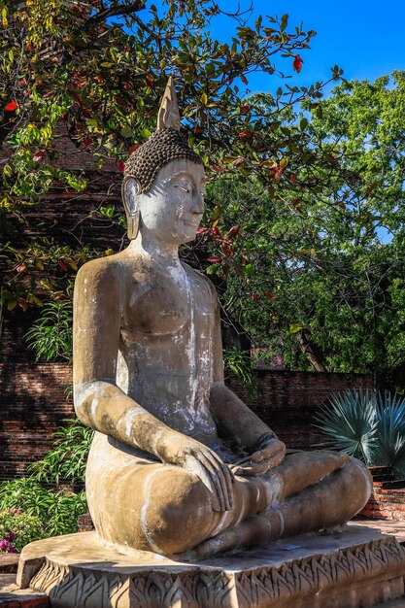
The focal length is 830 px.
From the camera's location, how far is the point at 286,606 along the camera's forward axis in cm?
307

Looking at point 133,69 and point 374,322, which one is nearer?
point 133,69

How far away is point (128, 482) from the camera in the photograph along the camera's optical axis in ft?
10.3

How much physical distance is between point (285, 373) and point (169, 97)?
9.19m

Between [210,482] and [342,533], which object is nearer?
[210,482]

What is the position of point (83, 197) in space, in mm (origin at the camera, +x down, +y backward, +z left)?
(-1455, -11320, 1634)

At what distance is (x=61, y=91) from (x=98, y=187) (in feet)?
15.8

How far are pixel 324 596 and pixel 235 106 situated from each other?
4.60m

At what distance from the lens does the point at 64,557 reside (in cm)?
323

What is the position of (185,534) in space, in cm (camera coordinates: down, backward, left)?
(83, -299, 6)

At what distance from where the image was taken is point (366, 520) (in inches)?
316

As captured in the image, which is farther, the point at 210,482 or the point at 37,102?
the point at 37,102

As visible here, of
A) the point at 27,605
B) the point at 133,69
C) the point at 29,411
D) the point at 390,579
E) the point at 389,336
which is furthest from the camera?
the point at 389,336

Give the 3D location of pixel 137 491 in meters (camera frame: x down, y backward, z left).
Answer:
(0.70, -3.08, 0.24)

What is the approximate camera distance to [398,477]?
977cm

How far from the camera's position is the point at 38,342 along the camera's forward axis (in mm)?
8773

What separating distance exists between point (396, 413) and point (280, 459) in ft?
24.0

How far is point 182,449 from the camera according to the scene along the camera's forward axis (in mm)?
3117

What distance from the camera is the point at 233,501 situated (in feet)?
10.3

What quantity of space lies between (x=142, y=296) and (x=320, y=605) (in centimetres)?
147

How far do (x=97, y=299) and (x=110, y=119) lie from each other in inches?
155

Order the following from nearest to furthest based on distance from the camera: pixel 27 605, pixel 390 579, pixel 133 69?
pixel 27 605
pixel 390 579
pixel 133 69

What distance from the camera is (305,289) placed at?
52.7ft
